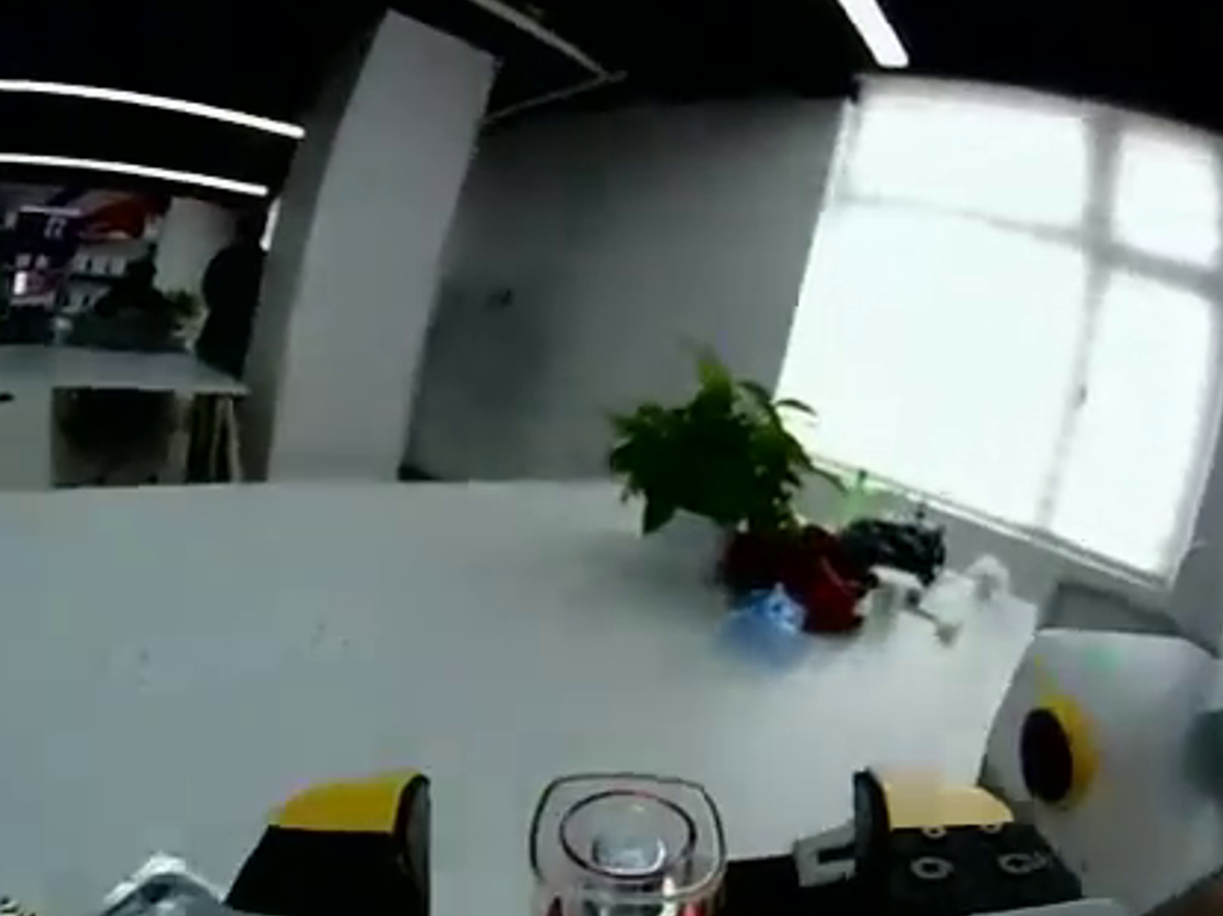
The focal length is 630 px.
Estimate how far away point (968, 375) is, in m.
1.972
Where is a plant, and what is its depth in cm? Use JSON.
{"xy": [717, 458], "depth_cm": 99.3}
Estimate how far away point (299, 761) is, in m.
0.408
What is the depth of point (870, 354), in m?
2.197
